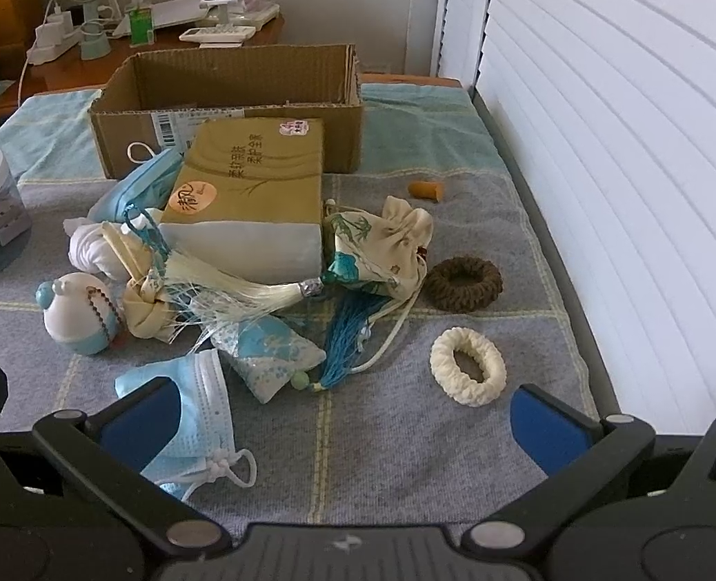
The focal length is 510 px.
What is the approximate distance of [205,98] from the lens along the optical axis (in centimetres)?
48.5

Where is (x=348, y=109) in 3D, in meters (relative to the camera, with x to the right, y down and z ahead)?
(-0.007, -0.138, 0.376)

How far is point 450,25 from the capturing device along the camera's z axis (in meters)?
0.87

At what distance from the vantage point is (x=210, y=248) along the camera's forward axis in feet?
0.95

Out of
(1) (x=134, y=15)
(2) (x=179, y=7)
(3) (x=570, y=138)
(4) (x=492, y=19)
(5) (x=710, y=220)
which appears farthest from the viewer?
(2) (x=179, y=7)

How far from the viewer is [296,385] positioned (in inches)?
10.39

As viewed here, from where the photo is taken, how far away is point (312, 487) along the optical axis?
0.23m

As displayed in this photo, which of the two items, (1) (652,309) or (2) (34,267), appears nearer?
(1) (652,309)

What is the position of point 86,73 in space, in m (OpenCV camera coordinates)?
(-0.466, -0.369, 0.738)

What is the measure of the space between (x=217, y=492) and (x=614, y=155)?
0.977 ft

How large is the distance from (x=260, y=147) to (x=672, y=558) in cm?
33.2

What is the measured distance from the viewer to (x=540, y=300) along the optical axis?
0.33m

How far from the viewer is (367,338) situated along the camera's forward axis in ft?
0.98

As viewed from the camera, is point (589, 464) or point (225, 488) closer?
point (589, 464)

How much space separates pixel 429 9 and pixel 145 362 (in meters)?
0.98

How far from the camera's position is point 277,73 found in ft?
1.56

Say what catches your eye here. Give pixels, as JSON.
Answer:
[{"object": "mask", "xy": [190, 408]}]

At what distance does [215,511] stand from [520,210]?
1.025 feet
